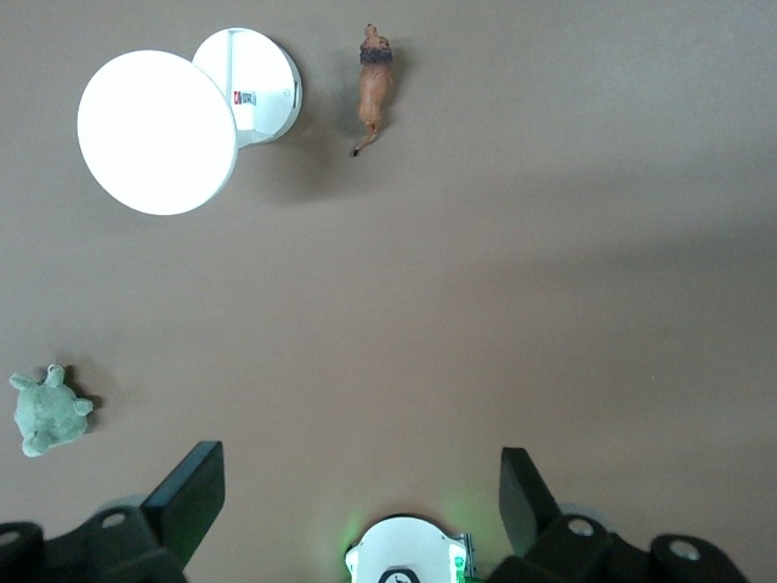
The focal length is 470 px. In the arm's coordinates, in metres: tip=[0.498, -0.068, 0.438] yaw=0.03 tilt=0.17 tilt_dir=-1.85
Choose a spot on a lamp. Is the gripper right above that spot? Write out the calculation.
Lamp: at (165, 122)
Going straight down, the gripper lands at: (401, 258)
Offset right in the picture ≈ -0.166 m
Offset up in the picture ≈ 0.145 m
Picture right, in the arm's axes = (cos(yaw), sin(yaw)) = (cos(0.03), sin(0.03)) = (1.000, 0.030)
Picture up, in the arm's axes = (-sin(yaw), cos(yaw)) = (-0.030, 1.000)
Move = offset right × picture right + offset up × picture up = -0.166 × (1.000, 0.030) + 0.145 × (-0.030, 1.000) = (-0.170, 0.140) m
Goal = tip + move = (0.498, -0.068) + (-0.170, 0.140) = (0.328, 0.072) m
Distance to move = √((-0.170)² + 0.140²) = 0.220 m
Lined up (within 0.02 m)? 0.220 ≥ 0.02, so no
